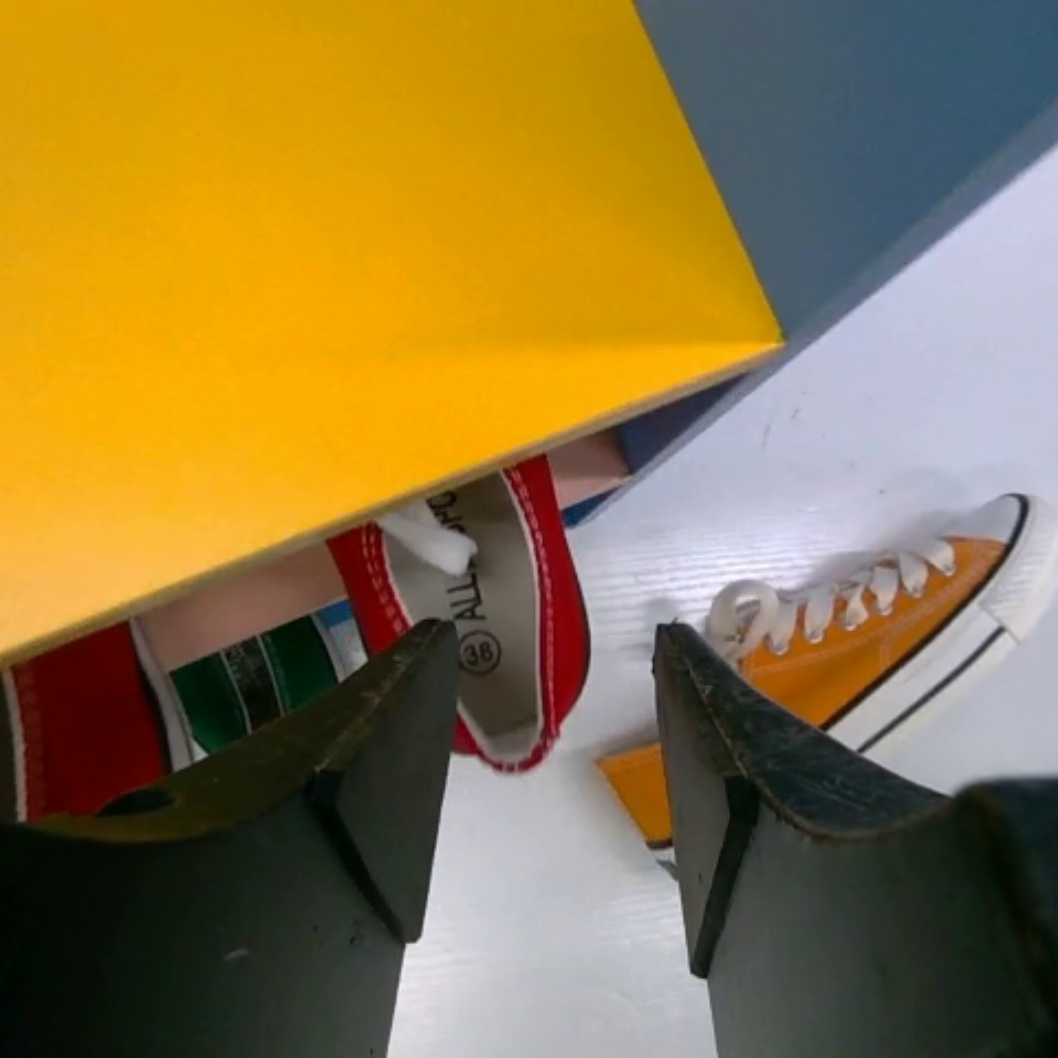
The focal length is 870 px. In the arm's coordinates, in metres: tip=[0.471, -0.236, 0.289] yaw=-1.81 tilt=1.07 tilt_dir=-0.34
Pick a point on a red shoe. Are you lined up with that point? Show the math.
Red shoe: pixel (510, 596)
Spot straight below the gripper: (519, 652)
Gap right in the picture ~ -0.001 m
Gap up in the picture ~ 0.014 m
Picture right, in the arm's axes = (cos(yaw), sin(yaw)) = (cos(-1.81), sin(-1.81)) = (-0.237, -0.972)
Picture up, in the arm's axes = (-sin(yaw), cos(yaw)) = (0.972, -0.237)
Move = gap right * picture right + gap up * picture up = -0.001 * (-0.237, -0.972) + 0.014 * (0.972, -0.237) = (0.014, -0.002) m
New position = tip + move = (0.471, -0.236) + (0.014, -0.002) = (0.485, -0.238) m
Distance to move = sqrt(0.014**2 + (-0.002)**2) = 0.014 m
Lined up (within 0.02 m)? 0.014 < 0.02, so yes
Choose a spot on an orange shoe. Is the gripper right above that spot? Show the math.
Orange shoe: pixel (862, 655)
Spot straight below the gripper: (519, 652)
Gap right in the picture ~ 0.164 m
Gap up in the picture ~ 0.005 m
Picture right, in the arm's axes = (cos(yaw), sin(yaw)) = (cos(-1.81), sin(-1.81)) = (-0.237, -0.972)
Picture up, in the arm's axes = (-sin(yaw), cos(yaw)) = (0.972, -0.237)
Move = gap right * picture right + gap up * picture up = 0.164 * (-0.237, -0.972) + 0.005 * (0.972, -0.237) = (-0.034, -0.161) m
New position = tip + move = (0.471, -0.236) + (-0.034, -0.161) = (0.437, -0.397) m
Distance to move = sqrt((-0.034)**2 + (-0.161)**2) = 0.165 m
Lined up (within 0.02 m)? 0.165 >= 0.02, so no
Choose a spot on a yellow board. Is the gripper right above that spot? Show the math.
Yellow board: pixel (241, 274)
Spot straight below the gripper: (519, 652)
Gap right in the picture ~ -0.054 m
Gap up in the picture ~ 0.059 m
Picture right, in the arm's axes = (cos(yaw), sin(yaw)) = (cos(-1.81), sin(-1.81)) = (-0.237, -0.972)
Picture up, in the arm's axes = (-sin(yaw), cos(yaw)) = (0.972, -0.237)
Move = gap right * picture right + gap up * picture up = -0.054 * (-0.237, -0.972) + 0.059 * (0.972, -0.237) = (0.070, 0.039) m
New position = tip + move = (0.471, -0.236) + (0.070, 0.039) = (0.541, -0.197) m
Distance to move = sqrt(0.070**2 + 0.039**2) = 0.080 m
Lined up (within 0.02 m)? 0.080 >= 0.02, so no
